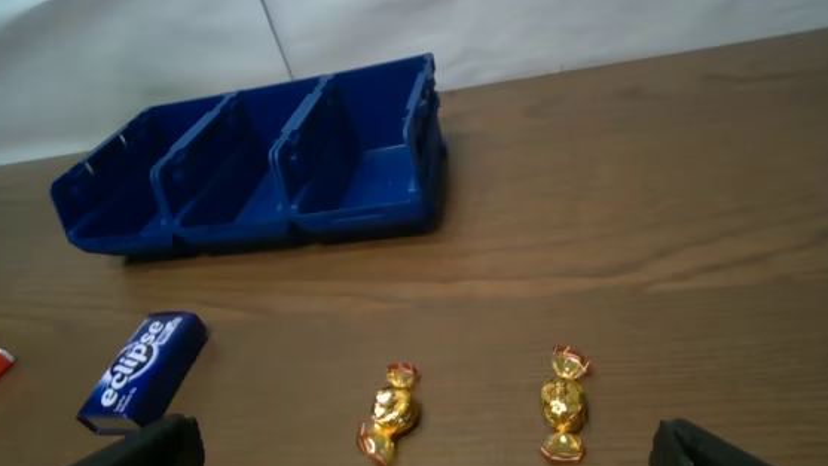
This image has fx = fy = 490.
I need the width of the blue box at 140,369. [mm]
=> 41
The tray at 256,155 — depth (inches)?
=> 18.8
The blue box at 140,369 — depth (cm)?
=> 28.5
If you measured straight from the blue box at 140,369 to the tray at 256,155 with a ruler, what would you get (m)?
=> 0.258
